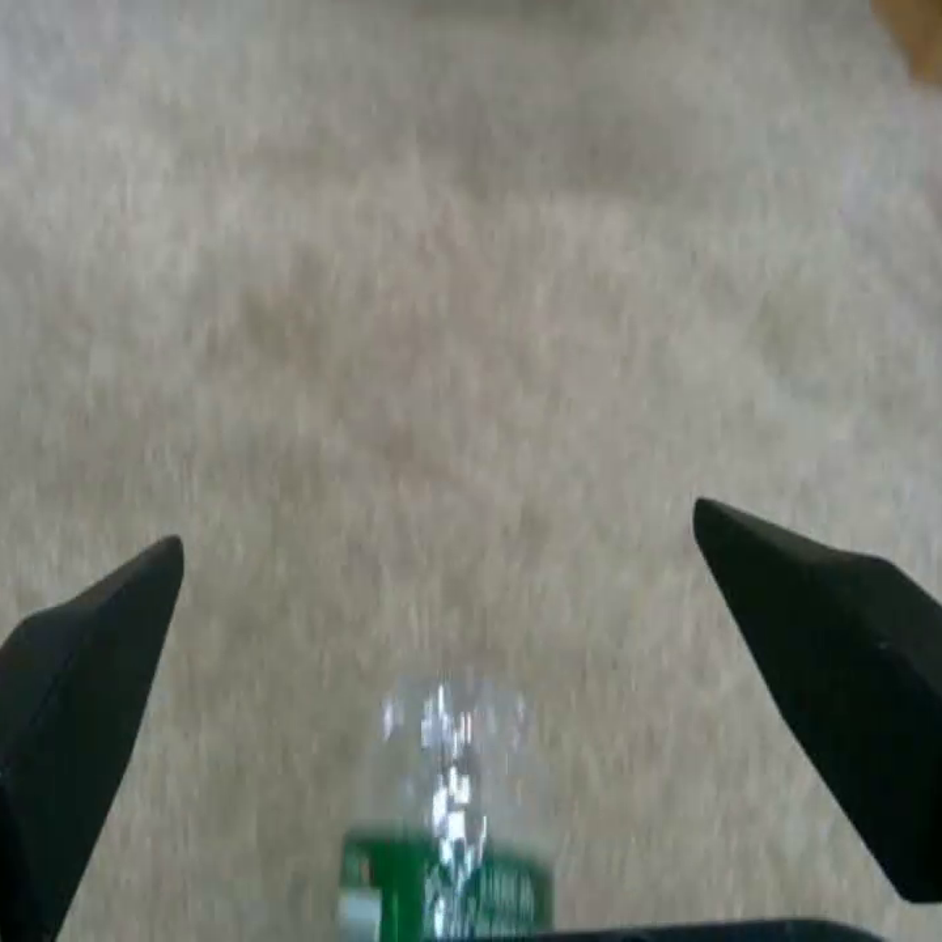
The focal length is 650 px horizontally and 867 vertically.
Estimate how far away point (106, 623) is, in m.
0.10
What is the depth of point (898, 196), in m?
0.47
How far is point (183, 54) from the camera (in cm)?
35.5
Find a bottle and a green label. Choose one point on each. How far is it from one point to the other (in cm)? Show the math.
Bottle: at (449, 841), depth ≈ 16.6 cm
Green label: at (397, 885), depth ≈ 16.1 cm
Difference across the image ≈ 1.5 cm
Depth difference = 16.6 - 16.1 = 0.5 cm
Distance = √(difference across the image² + depth difference²) = √(1.5² + 0.5²) = 1.6 cm
